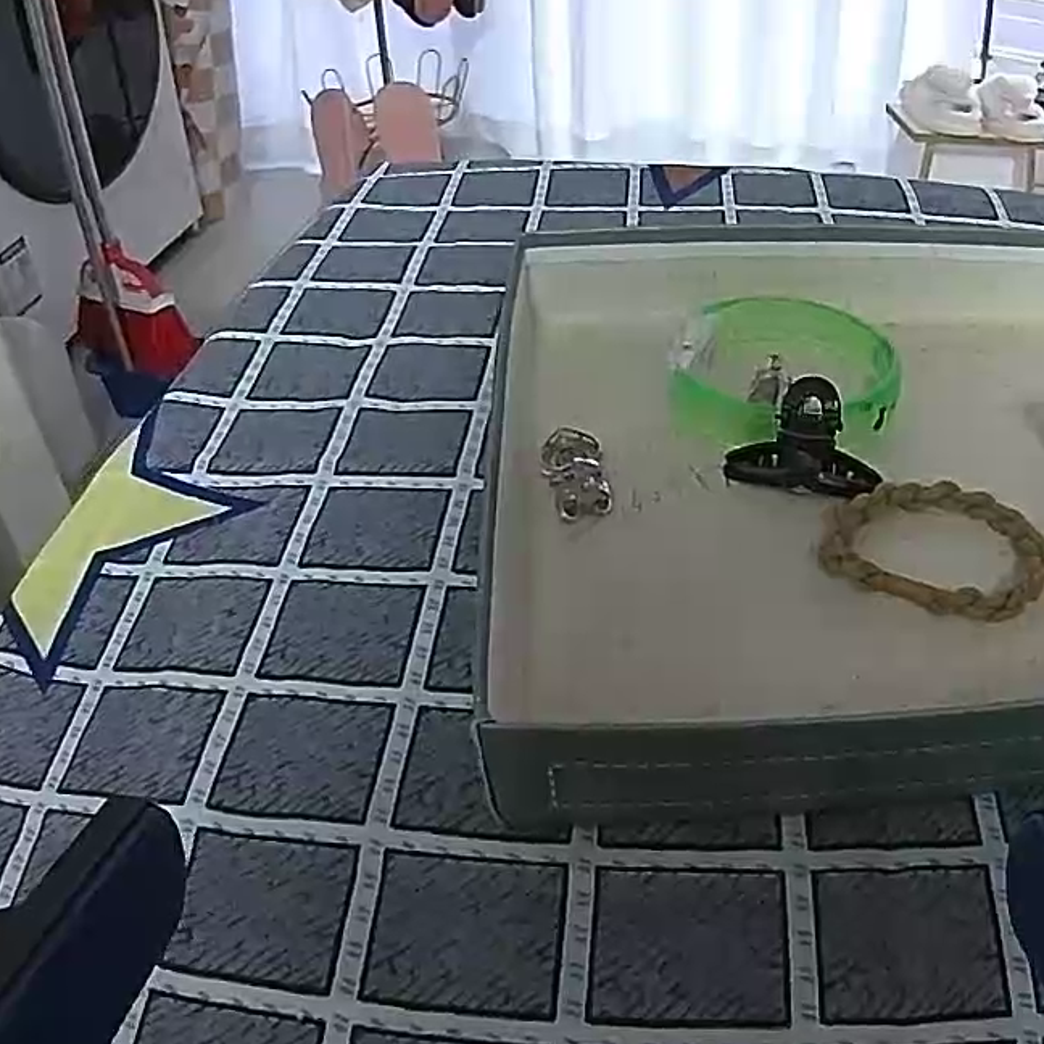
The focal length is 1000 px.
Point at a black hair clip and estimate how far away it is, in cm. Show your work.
Position in the image: (799, 447)
Opposite edges: (741, 482), (840, 432)
Size in pixels = √((840 - 741)² + (482 - 432)²) = 111 px
Physical size ≈ 3.1 cm
Depth = focal length · physical size / size in pixels = 1000 · 3.1 / 111 = 27.9 cm
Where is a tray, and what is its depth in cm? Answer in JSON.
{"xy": [907, 764], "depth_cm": 18.6}
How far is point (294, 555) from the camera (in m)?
0.264
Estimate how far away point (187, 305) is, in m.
1.557
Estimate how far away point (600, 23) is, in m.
1.693
